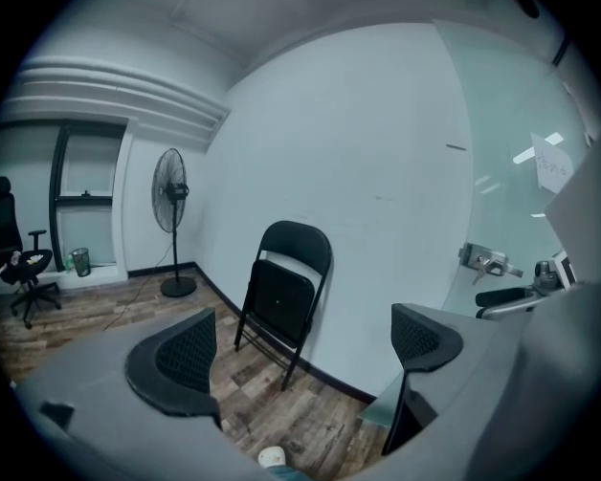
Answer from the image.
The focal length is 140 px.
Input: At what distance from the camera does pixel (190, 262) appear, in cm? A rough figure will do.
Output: roughly 176cm
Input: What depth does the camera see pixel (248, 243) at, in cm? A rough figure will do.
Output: roughly 103cm
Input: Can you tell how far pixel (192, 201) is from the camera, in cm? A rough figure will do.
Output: roughly 158cm
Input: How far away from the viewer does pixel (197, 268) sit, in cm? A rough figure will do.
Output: roughly 173cm
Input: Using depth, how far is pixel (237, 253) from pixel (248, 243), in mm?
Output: roughly 179mm
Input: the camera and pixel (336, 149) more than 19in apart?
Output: yes
